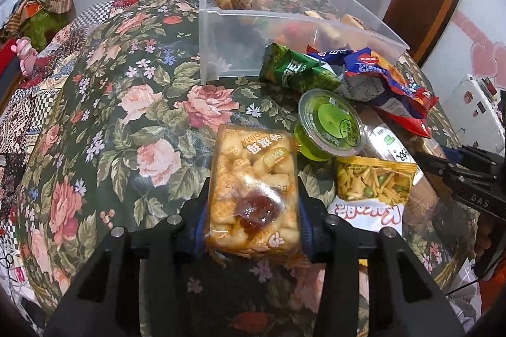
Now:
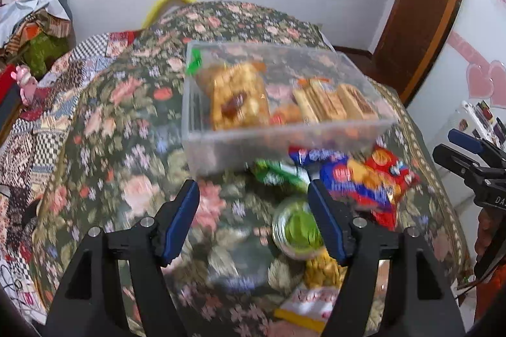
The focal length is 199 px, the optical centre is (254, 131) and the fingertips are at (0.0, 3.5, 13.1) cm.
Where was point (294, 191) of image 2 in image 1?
[318, 84]
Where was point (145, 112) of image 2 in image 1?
[153, 33]
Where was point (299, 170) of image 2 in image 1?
[320, 62]
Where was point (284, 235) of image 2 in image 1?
[314, 125]
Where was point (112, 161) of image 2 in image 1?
[113, 76]
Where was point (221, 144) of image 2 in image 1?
[238, 24]
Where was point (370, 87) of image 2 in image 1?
[378, 20]
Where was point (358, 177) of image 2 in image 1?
[383, 64]
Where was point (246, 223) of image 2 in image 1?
[262, 126]
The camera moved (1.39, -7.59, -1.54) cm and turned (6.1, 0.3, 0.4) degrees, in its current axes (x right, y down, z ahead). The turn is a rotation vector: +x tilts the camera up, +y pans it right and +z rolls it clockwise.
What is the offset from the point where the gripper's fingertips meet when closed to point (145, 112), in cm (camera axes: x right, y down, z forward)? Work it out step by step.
Same point in image 1: (153, 33)
Lens distortion: too large to triangulate
Estimated depth ≈ 23.4 cm
Right of the camera ≈ -14.6 cm
Down from the camera ≈ -2.5 cm
From the fingertips = (right, down, depth) - fingertips = (-14.6, -2.5, 23.4) - (0.0, 3.5, 13.1) = (-14.6, -6.0, 10.3) cm
Between the fingers? no
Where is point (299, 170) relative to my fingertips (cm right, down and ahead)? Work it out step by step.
Same point in image 1: (320, 62)
Lens distortion: too large to triangulate
Estimated depth ≈ 17.0 cm
Right of the camera = (x - centre x) * depth / focal length = (299 - 254) * 17.0 / 199 = 3.8 cm
Down from the camera = (y - centre y) * depth / focal length = (170 - 131) * 17.0 / 199 = 3.3 cm
From the fingertips = (right, down, depth) - fingertips = (3.8, 3.3, 17.0) - (0.0, 3.5, 13.1) = (3.8, -0.2, 3.9) cm
Between the fingers? no
